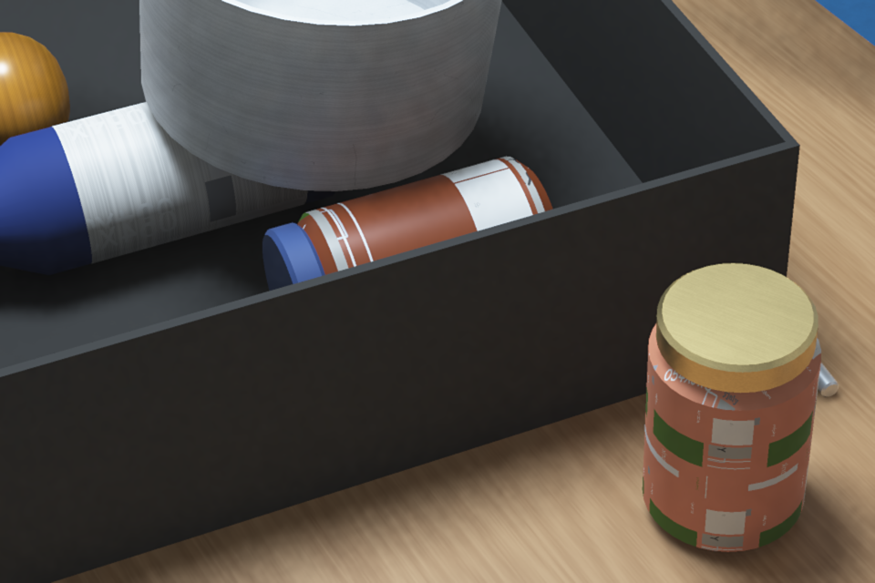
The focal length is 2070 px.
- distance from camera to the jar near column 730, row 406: 802 mm.
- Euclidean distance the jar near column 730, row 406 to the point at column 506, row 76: 361 mm.
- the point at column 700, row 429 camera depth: 814 mm.
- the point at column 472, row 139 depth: 1075 mm.
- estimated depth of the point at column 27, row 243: 963 mm.
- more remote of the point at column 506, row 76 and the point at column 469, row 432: The point at column 506, row 76.
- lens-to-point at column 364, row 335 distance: 845 mm.
